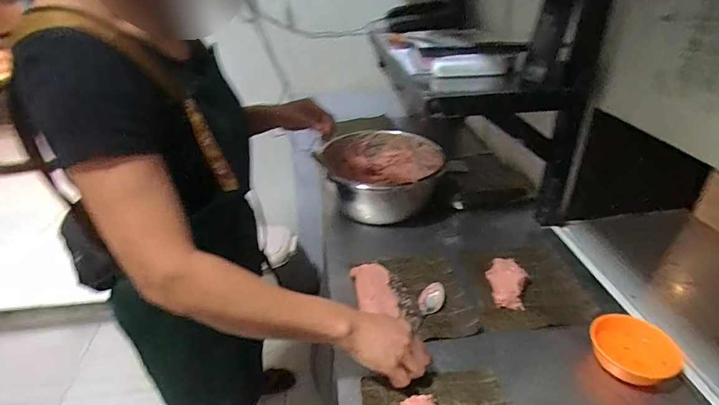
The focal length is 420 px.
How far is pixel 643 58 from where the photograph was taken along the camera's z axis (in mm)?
667

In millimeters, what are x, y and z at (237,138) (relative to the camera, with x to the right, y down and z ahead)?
(-249, -130, 849)

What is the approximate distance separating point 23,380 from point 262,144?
1.26 meters

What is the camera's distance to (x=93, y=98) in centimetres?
59.5

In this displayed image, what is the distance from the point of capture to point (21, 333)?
5.452 ft

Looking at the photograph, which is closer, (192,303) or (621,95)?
(192,303)

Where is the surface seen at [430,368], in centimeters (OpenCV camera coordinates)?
(10.2, 23.6, 59.2)

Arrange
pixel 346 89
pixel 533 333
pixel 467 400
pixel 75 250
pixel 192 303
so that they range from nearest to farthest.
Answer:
pixel 192 303 < pixel 467 400 < pixel 533 333 < pixel 75 250 < pixel 346 89

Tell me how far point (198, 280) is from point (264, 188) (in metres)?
1.01

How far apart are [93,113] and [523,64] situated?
0.74m

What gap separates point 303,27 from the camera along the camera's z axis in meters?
1.28

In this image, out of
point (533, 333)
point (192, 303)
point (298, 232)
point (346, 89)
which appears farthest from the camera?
point (298, 232)

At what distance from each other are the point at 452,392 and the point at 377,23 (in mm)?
1079

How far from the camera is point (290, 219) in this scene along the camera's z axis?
158.4 centimetres

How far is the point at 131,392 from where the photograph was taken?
1484 mm

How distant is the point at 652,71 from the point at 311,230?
3.961 ft

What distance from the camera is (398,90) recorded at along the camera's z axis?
4.484ft

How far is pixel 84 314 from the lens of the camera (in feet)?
5.54

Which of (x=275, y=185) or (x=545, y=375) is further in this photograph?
(x=275, y=185)

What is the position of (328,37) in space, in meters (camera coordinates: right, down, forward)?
(-0.101, -0.533, 1.338)

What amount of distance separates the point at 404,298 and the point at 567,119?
17.70 inches

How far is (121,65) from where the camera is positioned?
53.7 cm
